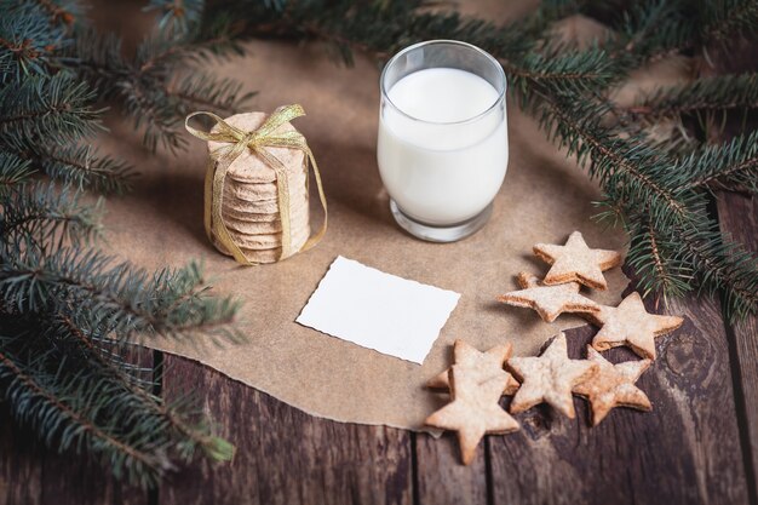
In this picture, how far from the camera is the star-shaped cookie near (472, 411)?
31.1 in
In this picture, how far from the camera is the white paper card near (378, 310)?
33.7 in
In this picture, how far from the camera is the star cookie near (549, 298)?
33.2 in
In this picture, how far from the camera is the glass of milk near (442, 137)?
32.9 in
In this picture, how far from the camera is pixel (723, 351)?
32.9 in
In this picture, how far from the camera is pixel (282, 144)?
33.7 in
